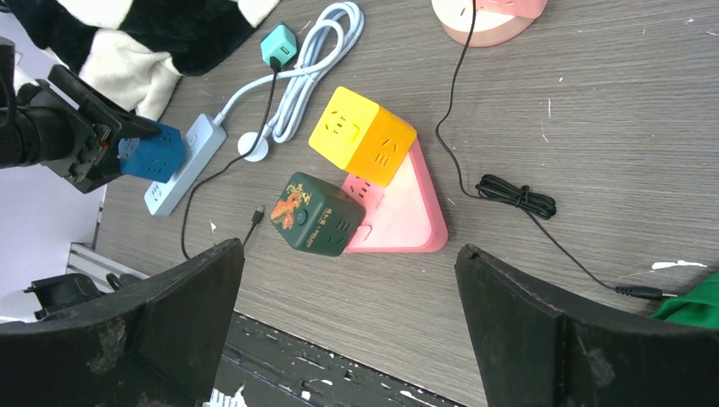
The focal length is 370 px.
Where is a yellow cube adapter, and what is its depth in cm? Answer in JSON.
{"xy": [363, 137], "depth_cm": 28.9}
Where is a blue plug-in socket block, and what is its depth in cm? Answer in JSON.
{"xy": [151, 154], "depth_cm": 46.9}
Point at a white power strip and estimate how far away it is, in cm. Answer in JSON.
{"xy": [205, 136], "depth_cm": 50.0}
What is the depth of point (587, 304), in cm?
8.5
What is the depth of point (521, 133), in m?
0.318
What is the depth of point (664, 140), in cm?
26.6
